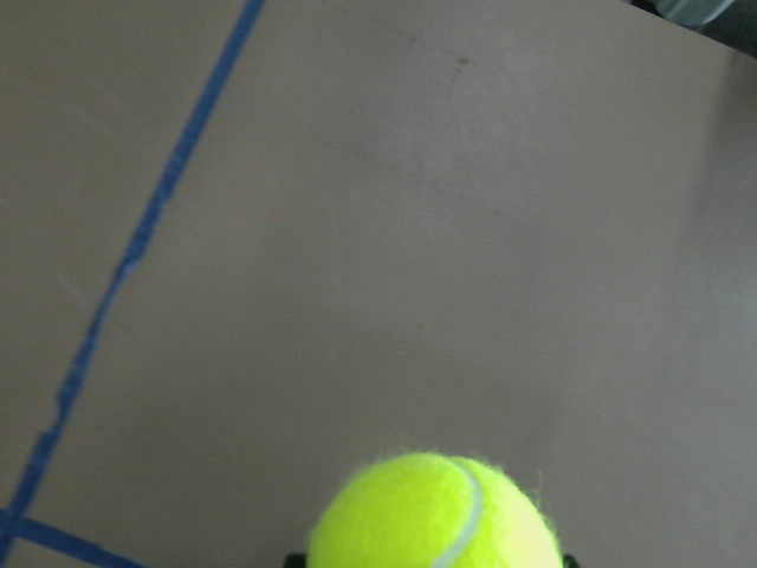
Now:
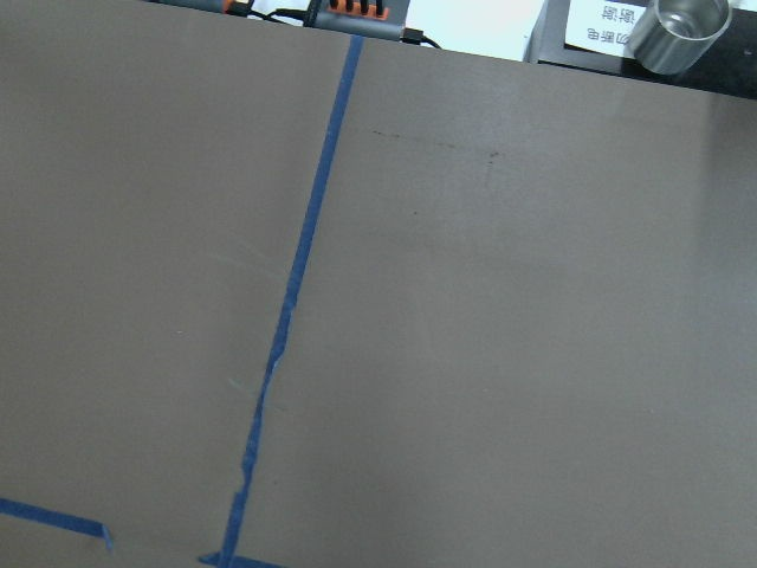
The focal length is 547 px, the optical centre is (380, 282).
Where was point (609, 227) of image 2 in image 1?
[584, 179]
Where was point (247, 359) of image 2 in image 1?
[91, 256]
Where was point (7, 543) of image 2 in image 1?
out of view
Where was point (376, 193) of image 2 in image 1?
[306, 76]
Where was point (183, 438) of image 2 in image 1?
out of view
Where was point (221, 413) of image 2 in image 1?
[40, 322]
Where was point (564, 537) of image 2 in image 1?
hidden
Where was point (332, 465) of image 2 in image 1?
[180, 414]
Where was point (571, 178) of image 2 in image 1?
[551, 110]
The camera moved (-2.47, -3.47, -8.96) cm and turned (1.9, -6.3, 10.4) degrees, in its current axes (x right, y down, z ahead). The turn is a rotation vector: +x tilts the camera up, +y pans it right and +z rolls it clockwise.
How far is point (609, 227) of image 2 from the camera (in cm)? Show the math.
Same point in image 1: (584, 179)
Lens distortion: small
With the camera's turn undone = (584, 179) rotated by (-1.9, 6.3, -10.4) degrees = (632, 151)
Parallax in y = 151 - 227 = -76 px
Pixels from centre = 151 - 282 = -131 px
Depth = (focal length * move down - pixels from centre * move ahead) / parallax = (547 * (-3.47) - (-131) * (-8.96)) / (-76) = (-1898.09 - 1173.76) / (-76) = -3071.85 / (-76) = 40.4 cm
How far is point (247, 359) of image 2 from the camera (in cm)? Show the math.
Same point in image 1: (91, 256)
Lens distortion: small
With the camera's turn undone = (91, 256) rotated by (-1.9, 6.3, -10.4) degrees = (165, 320)
Parallax in x = 165 - 247 = -82 px
Pixels from centre = 165 - 380 = -215 px
Depth = (focal length * move right - pixels from centre * move ahead) / parallax = (547 * (-2.47) - (-215) * (-8.96)) / (-82) = (-1351.09 - 1926.4) / (-82) = -3277.49 / (-82) = 40.0 cm
